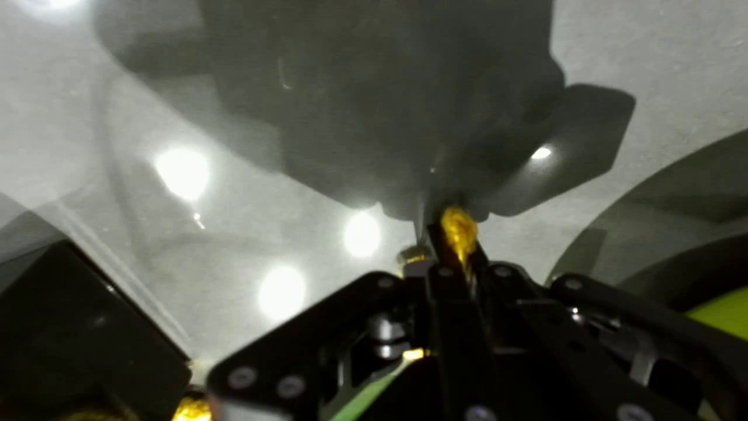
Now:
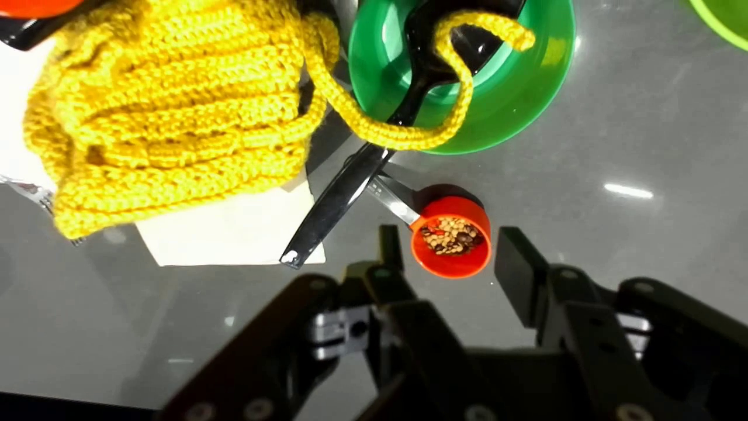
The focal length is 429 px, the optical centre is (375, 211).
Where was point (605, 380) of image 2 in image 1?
on the gripper
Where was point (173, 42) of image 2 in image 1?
out of view
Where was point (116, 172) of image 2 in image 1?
out of view
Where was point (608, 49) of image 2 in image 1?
out of view
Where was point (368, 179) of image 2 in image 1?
out of view
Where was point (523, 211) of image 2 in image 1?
out of view
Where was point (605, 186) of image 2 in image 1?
out of view
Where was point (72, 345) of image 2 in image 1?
out of view
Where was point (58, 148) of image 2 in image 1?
out of view
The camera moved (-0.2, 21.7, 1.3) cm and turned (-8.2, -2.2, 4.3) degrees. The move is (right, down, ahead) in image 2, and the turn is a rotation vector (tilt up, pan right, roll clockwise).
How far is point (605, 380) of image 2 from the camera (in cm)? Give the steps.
Match in image 1: it moves with the camera, so can't triangulate
Depth by eye ≈ 7.7 cm
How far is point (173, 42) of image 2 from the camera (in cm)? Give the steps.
Match in image 1: out of view, so can't triangulate
Depth by eye ≈ 25.3 cm
